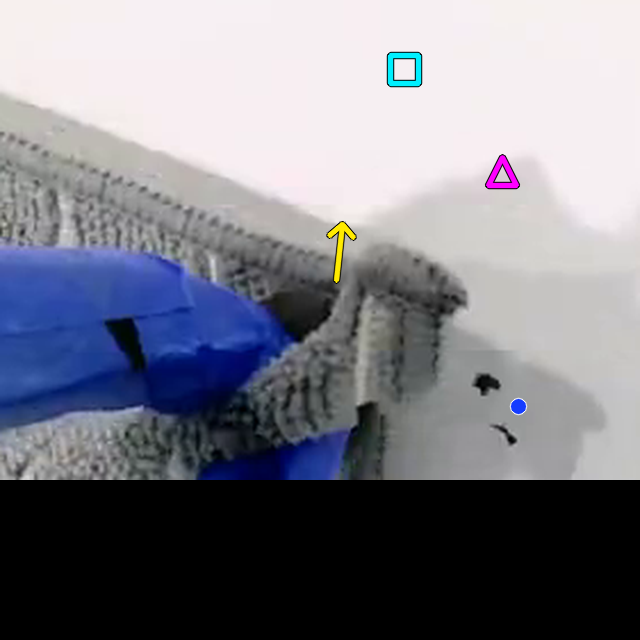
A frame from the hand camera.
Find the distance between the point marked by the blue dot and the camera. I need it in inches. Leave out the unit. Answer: 5.3
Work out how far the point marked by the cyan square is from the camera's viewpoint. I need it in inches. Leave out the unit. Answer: 5.0
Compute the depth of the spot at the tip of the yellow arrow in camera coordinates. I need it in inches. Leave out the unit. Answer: 5.4
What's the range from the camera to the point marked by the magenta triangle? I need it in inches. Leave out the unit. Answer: 5.0
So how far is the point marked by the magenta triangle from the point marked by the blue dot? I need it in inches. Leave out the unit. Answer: 1.2
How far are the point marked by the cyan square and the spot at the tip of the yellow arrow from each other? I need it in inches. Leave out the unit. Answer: 0.9
